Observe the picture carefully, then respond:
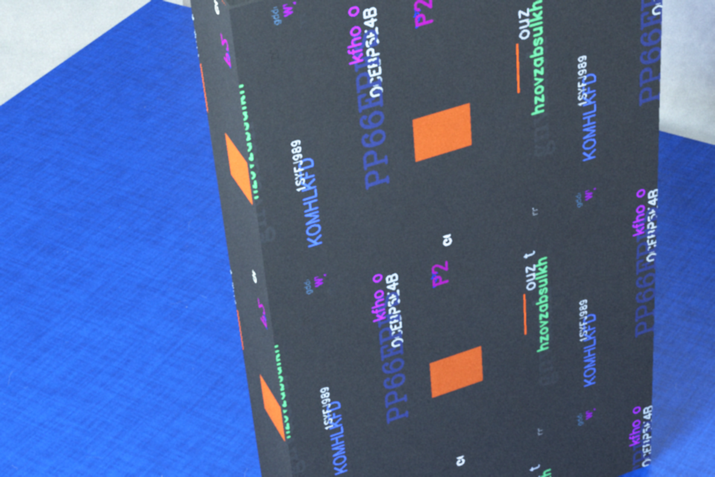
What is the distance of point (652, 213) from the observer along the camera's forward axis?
30.67 inches

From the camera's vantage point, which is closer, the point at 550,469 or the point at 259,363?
the point at 259,363

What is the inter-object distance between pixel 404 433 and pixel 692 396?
0.192 m

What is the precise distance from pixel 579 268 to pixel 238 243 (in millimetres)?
153

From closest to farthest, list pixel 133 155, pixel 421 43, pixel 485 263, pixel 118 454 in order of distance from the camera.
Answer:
pixel 421 43
pixel 485 263
pixel 118 454
pixel 133 155

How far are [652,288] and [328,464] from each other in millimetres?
168

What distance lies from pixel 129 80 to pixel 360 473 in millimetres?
498

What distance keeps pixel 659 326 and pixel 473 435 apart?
0.189m

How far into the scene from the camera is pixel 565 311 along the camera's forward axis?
79.0 cm

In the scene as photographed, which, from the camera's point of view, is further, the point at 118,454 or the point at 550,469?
the point at 118,454

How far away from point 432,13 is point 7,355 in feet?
1.327

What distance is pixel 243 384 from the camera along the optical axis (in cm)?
94.3

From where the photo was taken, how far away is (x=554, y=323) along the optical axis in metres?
0.791

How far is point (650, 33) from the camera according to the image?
28.55 inches

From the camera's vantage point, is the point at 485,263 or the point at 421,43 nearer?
the point at 421,43

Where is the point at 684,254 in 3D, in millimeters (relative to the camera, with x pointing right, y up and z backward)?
(186, -9, -1005)

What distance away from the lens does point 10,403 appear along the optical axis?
3.100ft

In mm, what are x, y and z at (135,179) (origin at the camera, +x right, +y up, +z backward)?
(-139, 37, -1112)

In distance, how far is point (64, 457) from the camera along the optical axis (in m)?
0.907

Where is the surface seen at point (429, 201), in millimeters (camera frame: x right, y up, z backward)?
(29, 15, -725)

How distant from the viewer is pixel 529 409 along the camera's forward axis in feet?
2.669

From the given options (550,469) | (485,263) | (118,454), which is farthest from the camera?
(118,454)

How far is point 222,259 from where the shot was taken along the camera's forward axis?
103.6 centimetres
